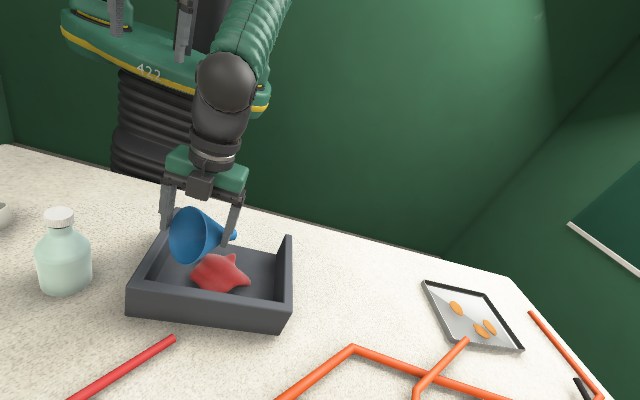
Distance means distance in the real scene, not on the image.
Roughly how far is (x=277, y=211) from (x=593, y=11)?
238.9 centimetres

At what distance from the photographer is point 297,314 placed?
590 mm

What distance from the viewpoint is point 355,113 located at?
175.5 centimetres

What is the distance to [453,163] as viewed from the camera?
2045mm

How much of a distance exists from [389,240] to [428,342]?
1.814 metres

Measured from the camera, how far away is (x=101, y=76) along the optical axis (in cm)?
150.3

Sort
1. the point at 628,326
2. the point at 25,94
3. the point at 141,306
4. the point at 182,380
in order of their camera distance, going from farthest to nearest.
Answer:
the point at 25,94, the point at 628,326, the point at 141,306, the point at 182,380

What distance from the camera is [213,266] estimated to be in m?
0.558

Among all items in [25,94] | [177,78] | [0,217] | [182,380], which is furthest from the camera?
[25,94]

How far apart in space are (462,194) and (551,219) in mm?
598

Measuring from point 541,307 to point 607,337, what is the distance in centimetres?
32.9

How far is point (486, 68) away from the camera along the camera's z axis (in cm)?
167.1

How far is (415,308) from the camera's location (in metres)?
0.759

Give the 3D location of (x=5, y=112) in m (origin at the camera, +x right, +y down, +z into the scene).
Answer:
(-1.861, -0.518, 1.545)

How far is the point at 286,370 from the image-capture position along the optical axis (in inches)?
19.13

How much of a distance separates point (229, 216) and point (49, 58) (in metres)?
1.849

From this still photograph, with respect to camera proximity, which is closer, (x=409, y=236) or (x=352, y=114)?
(x=352, y=114)

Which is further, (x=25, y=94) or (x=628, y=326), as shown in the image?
(x=25, y=94)

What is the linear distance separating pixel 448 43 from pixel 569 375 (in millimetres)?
1667

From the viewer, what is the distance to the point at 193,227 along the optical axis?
0.489 metres

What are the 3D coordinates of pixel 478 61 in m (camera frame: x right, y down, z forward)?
(0.998, -0.872, 1.644)

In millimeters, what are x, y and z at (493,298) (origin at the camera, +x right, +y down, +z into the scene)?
(643, 365, 968)

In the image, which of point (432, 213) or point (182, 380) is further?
point (432, 213)
